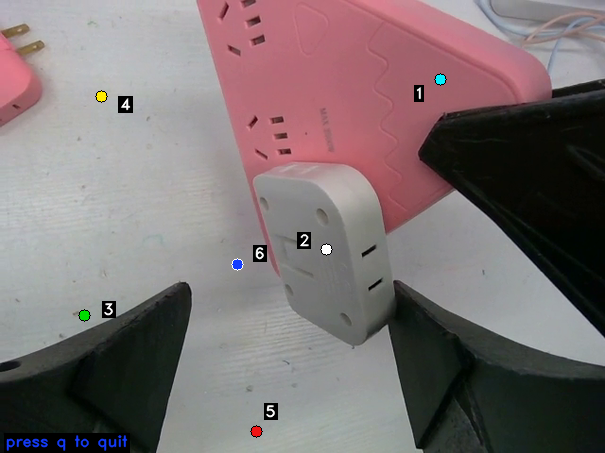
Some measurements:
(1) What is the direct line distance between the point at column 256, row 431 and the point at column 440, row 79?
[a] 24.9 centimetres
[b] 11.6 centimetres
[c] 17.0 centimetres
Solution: a
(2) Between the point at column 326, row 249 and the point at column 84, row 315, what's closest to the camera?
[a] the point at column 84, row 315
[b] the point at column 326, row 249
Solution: b
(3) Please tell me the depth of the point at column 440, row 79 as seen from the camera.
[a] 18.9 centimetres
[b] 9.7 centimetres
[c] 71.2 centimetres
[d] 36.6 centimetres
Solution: b
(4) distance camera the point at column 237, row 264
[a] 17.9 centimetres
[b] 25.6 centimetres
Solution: b
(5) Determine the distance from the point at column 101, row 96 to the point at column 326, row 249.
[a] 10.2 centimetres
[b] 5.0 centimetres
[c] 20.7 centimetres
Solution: c
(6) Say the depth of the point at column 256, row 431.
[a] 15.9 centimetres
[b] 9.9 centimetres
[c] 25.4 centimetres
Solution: c
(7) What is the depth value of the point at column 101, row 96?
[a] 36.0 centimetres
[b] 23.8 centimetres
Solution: b
